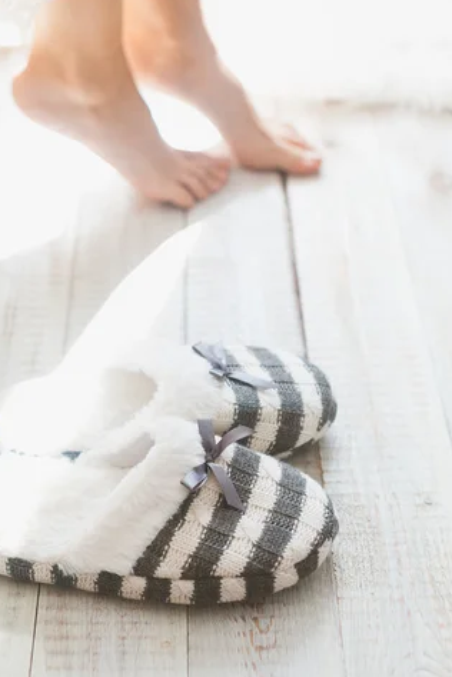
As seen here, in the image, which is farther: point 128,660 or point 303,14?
point 303,14

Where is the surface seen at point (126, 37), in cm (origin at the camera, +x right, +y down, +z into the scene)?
(-14, -43, 141)

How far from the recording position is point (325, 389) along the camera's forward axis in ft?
3.47

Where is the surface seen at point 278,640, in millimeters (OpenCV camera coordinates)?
(47, 275, 900)

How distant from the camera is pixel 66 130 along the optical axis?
4.32 ft

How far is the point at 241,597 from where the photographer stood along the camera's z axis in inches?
35.7

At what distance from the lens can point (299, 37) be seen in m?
1.56

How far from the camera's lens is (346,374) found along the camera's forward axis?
1.15 m

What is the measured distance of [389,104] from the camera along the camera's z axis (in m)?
1.55

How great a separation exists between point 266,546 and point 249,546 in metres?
0.02

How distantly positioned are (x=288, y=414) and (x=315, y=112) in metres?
0.68

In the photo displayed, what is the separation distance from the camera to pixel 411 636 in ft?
2.97

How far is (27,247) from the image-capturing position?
1310mm

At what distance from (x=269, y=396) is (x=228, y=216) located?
0.42 m

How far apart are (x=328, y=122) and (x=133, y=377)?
67cm

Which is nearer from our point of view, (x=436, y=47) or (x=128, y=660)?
(x=128, y=660)

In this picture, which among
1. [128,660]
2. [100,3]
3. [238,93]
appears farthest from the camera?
[238,93]

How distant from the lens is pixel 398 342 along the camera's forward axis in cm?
119

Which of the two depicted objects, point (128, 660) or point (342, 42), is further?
point (342, 42)

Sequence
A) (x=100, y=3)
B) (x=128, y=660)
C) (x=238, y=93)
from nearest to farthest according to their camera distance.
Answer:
1. (x=128, y=660)
2. (x=100, y=3)
3. (x=238, y=93)

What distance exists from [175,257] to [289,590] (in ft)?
1.70

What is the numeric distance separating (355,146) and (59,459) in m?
0.74

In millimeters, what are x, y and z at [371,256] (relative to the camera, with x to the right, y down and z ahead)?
(192, -109, 1306)
